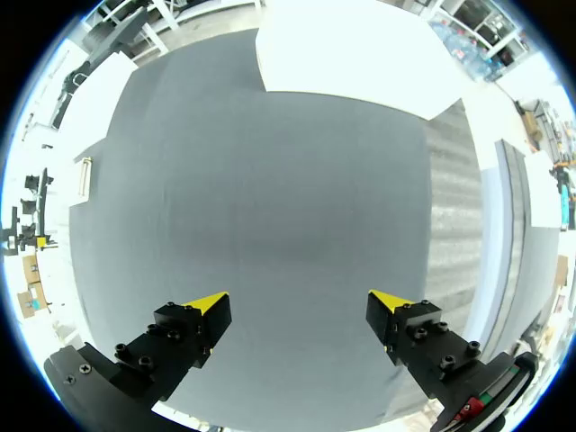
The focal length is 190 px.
depth to the point at <427, 214> (cm): 32
estimated 3D distance, the point at <338, 287> to the point at <427, 214> (cm): 23
range to the point at <453, 188> (cm): 32
